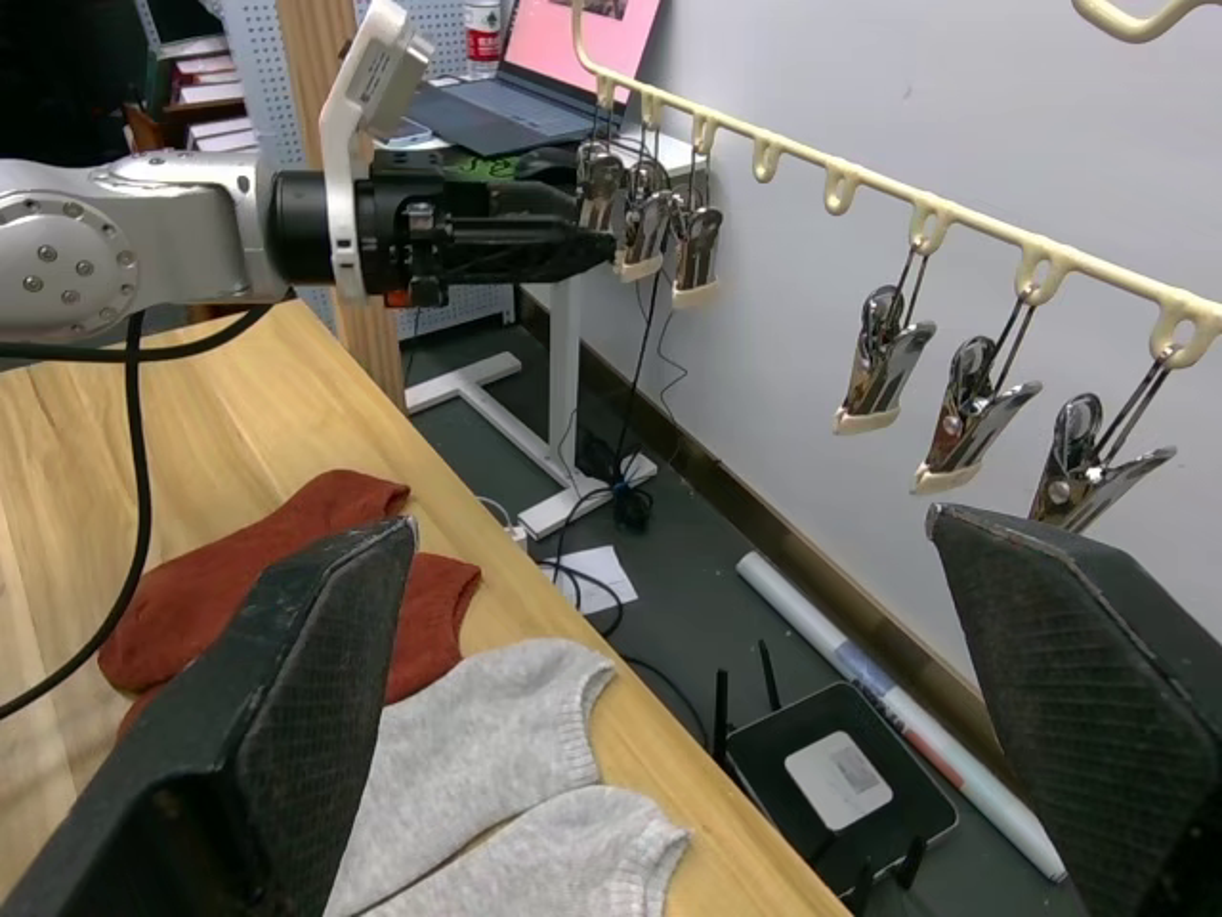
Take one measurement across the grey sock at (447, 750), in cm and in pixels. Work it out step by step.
Actual size ≈ 6.8 cm
Endpoints: (417, 696), (489, 826)
Size in the image = √((489 - 417)² + (826 - 696)²) = 149 px
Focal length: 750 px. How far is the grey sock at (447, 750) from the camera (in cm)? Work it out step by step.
Depth = focal length · actual size / size in the image = 750 · 6.8 / 149 = 34.2 cm
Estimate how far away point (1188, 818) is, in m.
0.06
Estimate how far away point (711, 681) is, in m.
1.11
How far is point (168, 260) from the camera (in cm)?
28.5
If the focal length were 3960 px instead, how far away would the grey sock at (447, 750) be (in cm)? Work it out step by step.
Depth = focal length · actual size / size in the image = 3960 · 6.8 / 149 = 180.7 cm
